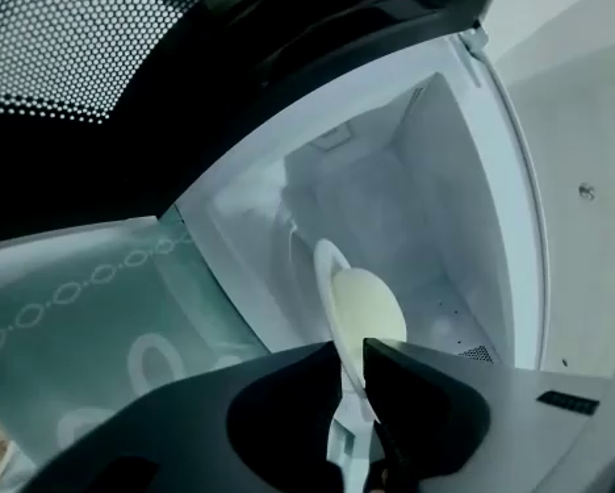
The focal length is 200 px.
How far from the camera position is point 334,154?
0.275 metres

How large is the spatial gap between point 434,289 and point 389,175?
22.4cm

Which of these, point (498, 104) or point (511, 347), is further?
point (511, 347)

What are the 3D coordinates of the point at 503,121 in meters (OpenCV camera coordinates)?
(0.102, -0.069, 0.062)

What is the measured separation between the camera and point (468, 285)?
0.222 meters

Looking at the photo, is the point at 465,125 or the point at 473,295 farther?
the point at 473,295

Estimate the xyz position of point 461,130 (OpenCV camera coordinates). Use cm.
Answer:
(8.8, -6.9, 8.3)

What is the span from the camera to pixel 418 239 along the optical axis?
32.8 cm

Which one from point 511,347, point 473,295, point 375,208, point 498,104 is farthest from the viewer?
point 375,208

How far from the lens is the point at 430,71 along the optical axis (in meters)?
0.074

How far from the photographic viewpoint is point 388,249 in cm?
35.3

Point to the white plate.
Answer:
[329,272]

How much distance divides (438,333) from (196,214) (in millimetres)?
317

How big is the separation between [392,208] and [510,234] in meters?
0.252

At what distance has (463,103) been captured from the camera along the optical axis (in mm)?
69

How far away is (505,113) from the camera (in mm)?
60

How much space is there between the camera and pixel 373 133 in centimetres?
23.0

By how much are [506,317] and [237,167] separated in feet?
0.785
